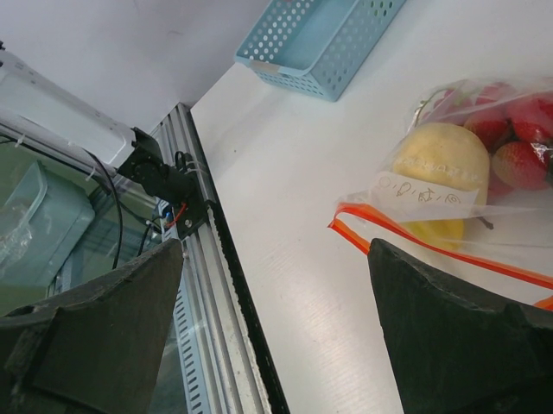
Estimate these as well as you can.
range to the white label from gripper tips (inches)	6.2
